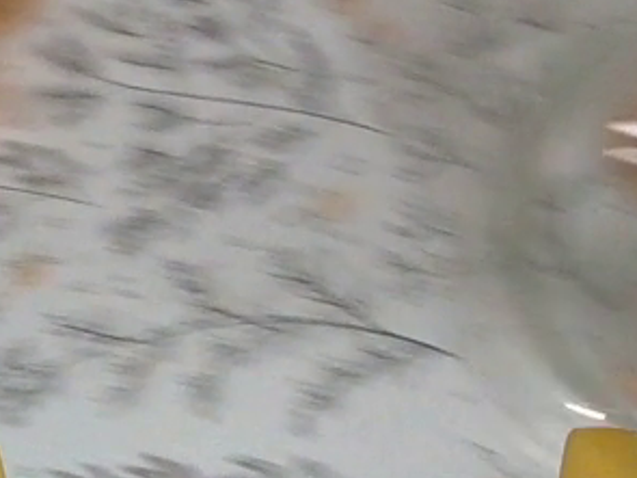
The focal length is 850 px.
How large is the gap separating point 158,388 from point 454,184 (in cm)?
10.2

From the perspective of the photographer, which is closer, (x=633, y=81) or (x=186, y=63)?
(x=633, y=81)

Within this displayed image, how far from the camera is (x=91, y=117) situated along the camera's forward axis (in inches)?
10.50

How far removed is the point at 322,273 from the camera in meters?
0.242

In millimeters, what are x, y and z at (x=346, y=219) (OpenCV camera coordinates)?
(8, -6, 244)

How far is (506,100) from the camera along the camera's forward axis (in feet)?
0.789

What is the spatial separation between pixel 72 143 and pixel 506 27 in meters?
0.139

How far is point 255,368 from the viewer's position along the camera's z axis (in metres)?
0.241

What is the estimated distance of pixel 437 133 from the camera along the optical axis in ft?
0.798

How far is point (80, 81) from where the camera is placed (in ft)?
0.885

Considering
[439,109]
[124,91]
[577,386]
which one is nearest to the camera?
[577,386]

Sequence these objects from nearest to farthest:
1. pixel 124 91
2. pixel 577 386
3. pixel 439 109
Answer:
pixel 577 386, pixel 439 109, pixel 124 91

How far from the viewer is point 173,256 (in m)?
0.252

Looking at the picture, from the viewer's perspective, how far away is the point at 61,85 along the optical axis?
27.1 centimetres

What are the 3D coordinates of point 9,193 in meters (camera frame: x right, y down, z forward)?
(-0.100, -0.015, 0.268)

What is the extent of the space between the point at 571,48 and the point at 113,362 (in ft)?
0.527

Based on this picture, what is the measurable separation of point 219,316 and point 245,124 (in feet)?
0.191

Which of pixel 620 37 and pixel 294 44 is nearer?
pixel 620 37

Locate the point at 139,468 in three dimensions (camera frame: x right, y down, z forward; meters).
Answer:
(-0.051, 0.064, 0.243)

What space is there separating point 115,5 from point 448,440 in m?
0.170

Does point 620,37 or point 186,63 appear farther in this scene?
point 186,63

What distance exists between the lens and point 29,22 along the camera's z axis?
27.8cm

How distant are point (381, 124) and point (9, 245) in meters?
0.123
